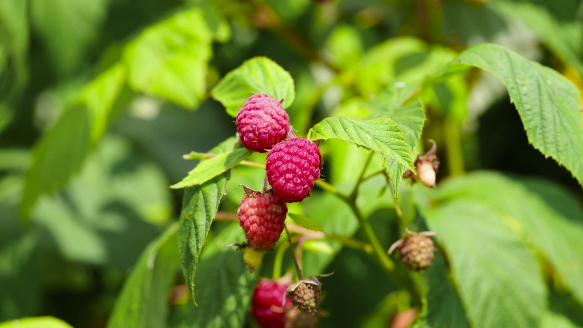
How long would a straight line from the raspberry at (293, 168) to the green leaf at (198, 222) be?
About 0.040m apart.

The unripe green raspberry at (416, 249) is how far from the camera?
I'd say 0.290m.

From this vantage point, how far off is the raspberry at (293, 168)?
The camera is 0.246m from the raspberry at (293, 168).

Width across the unripe green raspberry at (416, 249), please.
About 0.014m.

the raspberry at (293, 168) broader than 0.03m
nope

